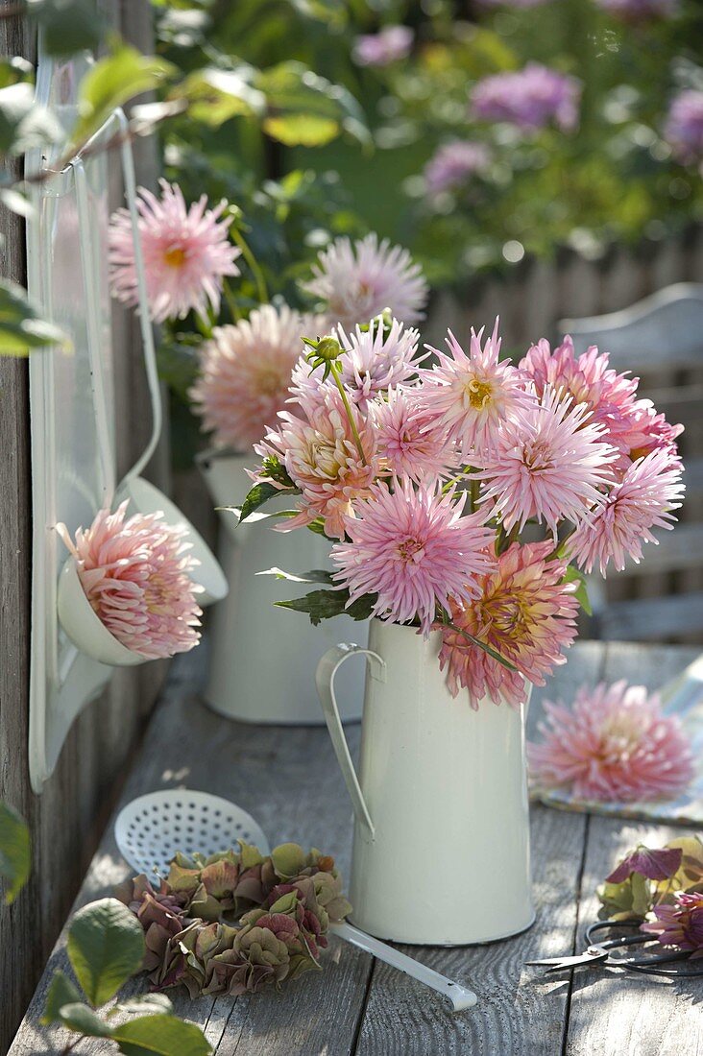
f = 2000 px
The pink dahlia flower at pixel column 612, row 747 to the white enamel pitcher at pixel column 430, row 800, how far in meters? Leave out the unit.
0.35

Which object lies further away from the lens, the pink dahlia flower at pixel column 612, row 747 or the pink dahlia bouquet at pixel column 465, row 490?
pink dahlia flower

What's the distance from my viewpoint to the white enamel pitcher at pixel column 430, row 800 in meters? Leave out the unit.
1.40

The surface at column 561, row 851 and the surface at column 481, row 737: which is further from the camera?
surface at column 561, row 851

